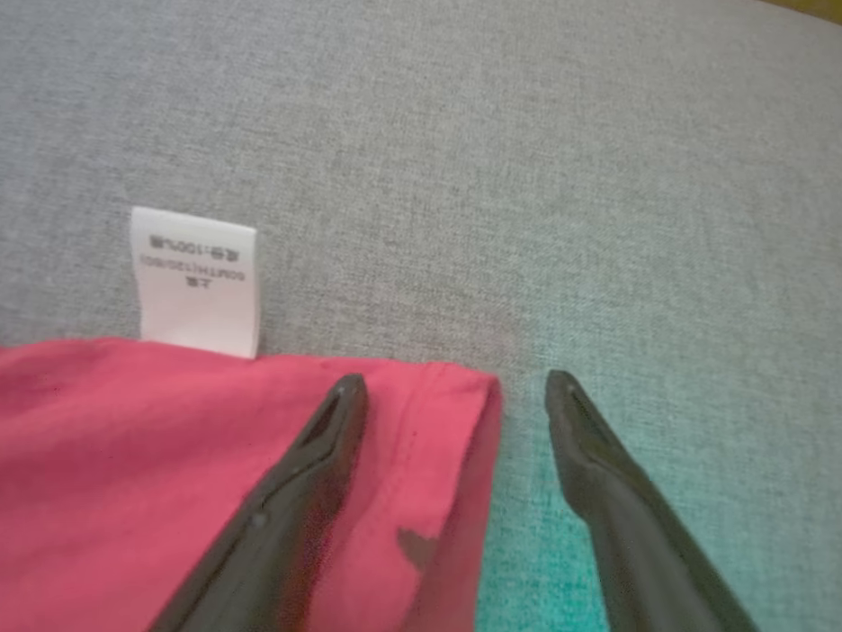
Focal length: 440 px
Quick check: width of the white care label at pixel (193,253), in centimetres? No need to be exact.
3cm, roughly.
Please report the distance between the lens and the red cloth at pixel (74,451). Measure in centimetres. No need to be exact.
About 9cm.
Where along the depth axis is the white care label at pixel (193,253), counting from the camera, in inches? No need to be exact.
Maybe 4in.
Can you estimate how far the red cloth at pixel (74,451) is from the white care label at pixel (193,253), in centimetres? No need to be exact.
About 5cm, straight-line.
